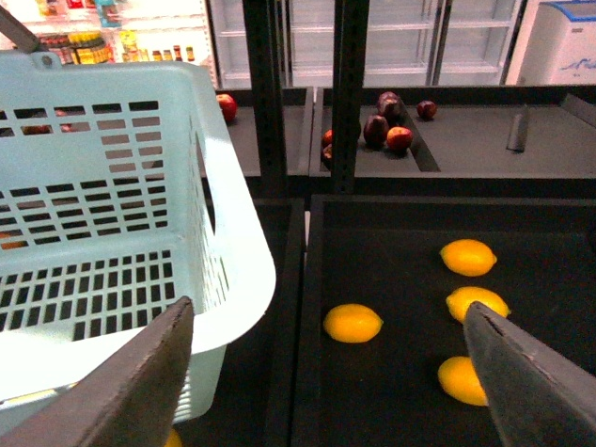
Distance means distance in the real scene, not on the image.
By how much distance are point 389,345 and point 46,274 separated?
452 mm

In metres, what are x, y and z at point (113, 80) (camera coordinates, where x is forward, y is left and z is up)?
(0.317, 0.157, 0.121)

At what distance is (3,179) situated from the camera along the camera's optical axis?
33.6 centimetres

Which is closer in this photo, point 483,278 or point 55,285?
point 55,285

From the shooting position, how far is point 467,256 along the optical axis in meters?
0.673

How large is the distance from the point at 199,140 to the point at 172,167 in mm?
113

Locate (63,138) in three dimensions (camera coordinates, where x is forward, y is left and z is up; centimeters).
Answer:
(33.3, 21.0, 7.6)

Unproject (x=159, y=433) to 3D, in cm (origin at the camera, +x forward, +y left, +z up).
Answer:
(8.2, 3.1, -4.7)

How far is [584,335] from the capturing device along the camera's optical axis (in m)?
0.572

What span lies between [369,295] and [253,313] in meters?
0.511

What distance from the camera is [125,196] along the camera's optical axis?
0.398 metres

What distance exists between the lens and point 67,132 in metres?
0.336

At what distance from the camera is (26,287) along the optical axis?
381 mm

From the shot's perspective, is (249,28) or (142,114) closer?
(142,114)

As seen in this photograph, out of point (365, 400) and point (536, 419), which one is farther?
point (365, 400)

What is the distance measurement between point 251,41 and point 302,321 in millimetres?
496

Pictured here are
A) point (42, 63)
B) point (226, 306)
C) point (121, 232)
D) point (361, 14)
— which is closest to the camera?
point (226, 306)

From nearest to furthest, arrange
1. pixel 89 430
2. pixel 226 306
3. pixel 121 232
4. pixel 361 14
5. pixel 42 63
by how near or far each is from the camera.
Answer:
pixel 89 430, pixel 226 306, pixel 42 63, pixel 121 232, pixel 361 14

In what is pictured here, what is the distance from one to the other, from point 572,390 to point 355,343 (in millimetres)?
513

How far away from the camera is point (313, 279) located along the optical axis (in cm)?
61.5

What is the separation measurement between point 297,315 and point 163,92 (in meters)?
0.371

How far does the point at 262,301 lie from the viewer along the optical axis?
0.527 feet

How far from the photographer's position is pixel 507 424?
0.276 feet
